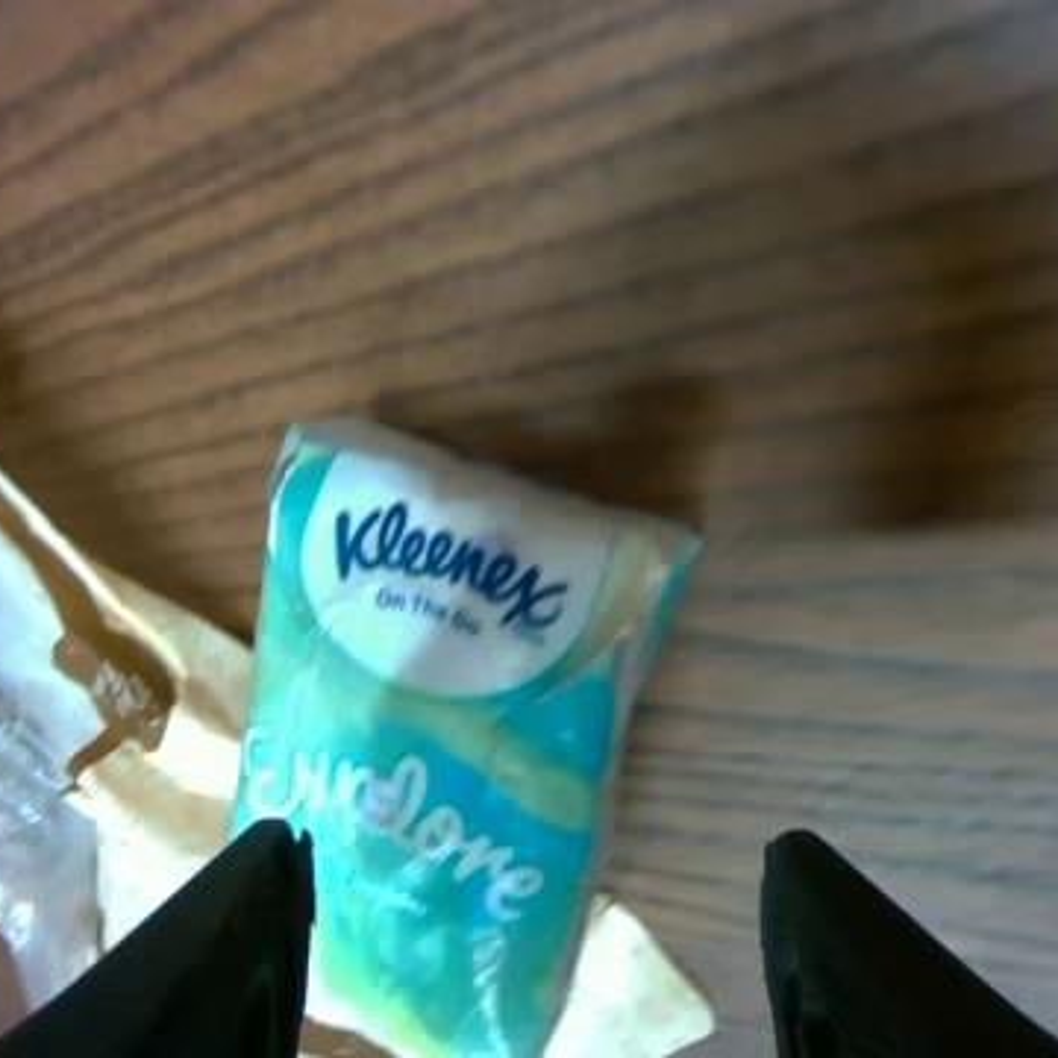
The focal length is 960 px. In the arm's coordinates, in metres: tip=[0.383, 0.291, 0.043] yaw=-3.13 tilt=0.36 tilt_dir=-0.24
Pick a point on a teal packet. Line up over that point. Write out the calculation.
Teal packet: pixel (465, 592)
Spot straight below the gripper: (610, 779)
Offset right in the image ≈ -0.018 m
Offset up in the image ≈ 0.021 m
Image right, in the arm's axes = (cos(yaw), sin(yaw)) = (cos(-3.13), sin(-3.13)) = (-1.000, -0.012)
Image up, in the arm's axes = (-sin(yaw), cos(yaw)) = (0.012, -1.000)
Move = offset right × image right + offset up × image up = -0.018 × (-1.000, -0.012) + 0.021 × (0.012, -1.000) = (0.018, -0.021) m
New position = tip + move = (0.383, 0.291) + (0.018, -0.021) = (0.401, 0.270) m
Distance to move = √(0.018² + (-0.021)²) = 0.028 m
Lined up before the move (within 0.02 m)? 0.028 ≥ 0.02, so no
